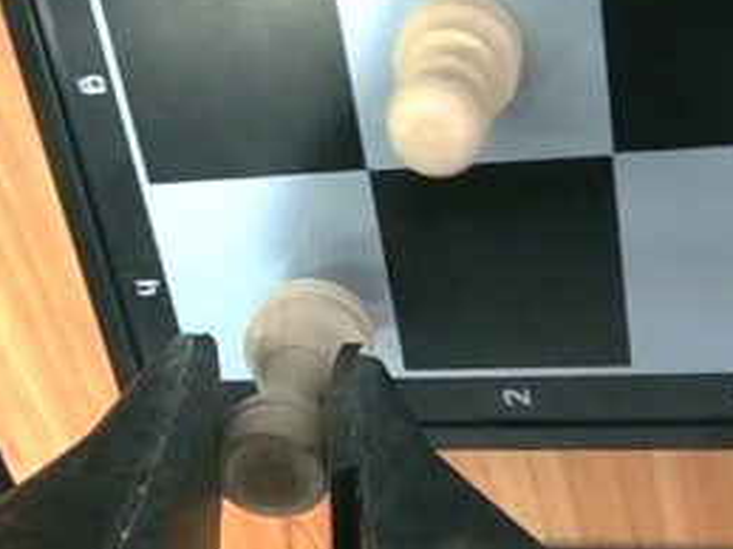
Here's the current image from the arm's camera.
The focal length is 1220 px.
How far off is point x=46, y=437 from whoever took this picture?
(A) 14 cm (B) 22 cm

B

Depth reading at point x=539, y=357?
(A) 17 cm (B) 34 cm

A

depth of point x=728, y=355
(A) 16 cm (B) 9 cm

A

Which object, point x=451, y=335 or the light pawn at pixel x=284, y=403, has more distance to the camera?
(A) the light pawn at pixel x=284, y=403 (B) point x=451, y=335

B

